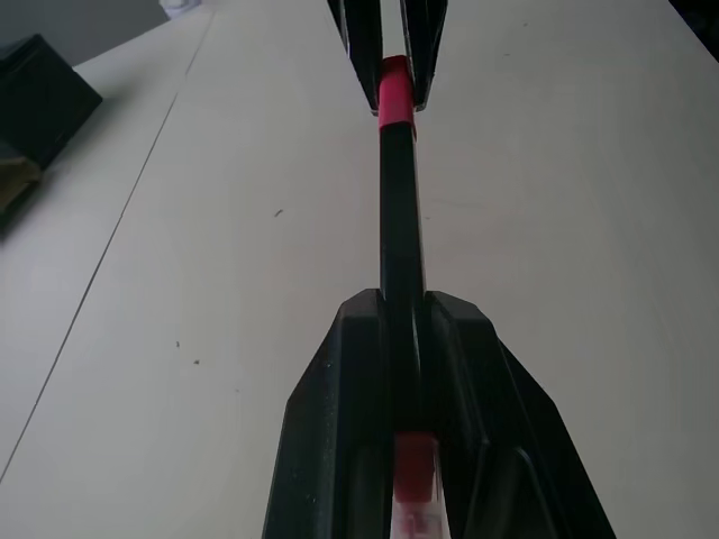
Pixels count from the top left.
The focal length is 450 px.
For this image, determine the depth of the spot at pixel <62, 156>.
44.9 cm
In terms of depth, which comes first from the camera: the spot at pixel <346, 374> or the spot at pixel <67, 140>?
the spot at pixel <346, 374>
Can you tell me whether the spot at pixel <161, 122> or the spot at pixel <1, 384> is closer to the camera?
the spot at pixel <1, 384>
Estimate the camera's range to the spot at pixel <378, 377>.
6.4 cm
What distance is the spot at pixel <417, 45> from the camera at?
12.4 cm
